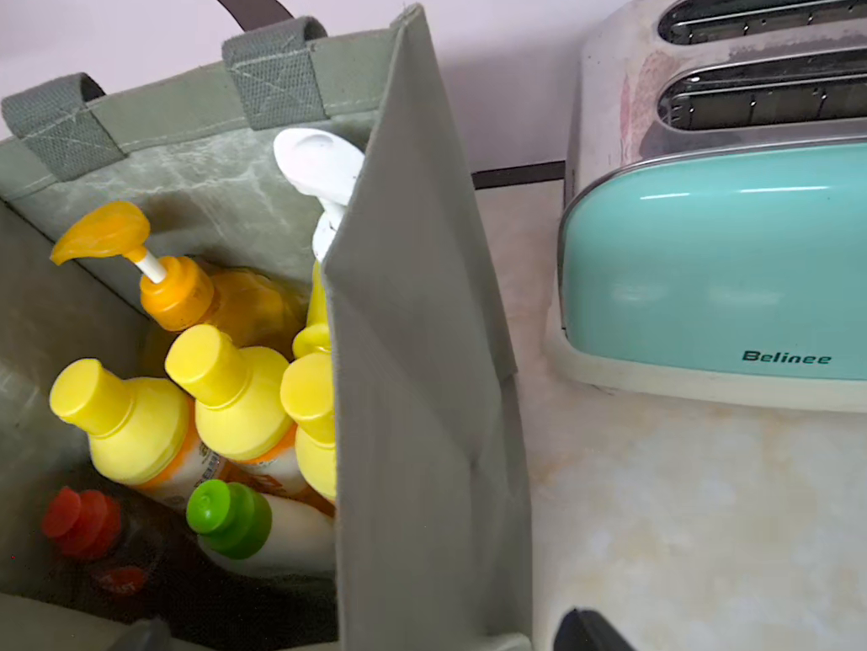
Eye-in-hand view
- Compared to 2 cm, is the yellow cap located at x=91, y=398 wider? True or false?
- true
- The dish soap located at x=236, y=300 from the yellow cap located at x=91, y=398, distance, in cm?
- 9 cm
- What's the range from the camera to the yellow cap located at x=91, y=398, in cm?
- 26 cm.
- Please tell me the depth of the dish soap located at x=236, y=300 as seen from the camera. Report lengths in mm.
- It's 327 mm away.
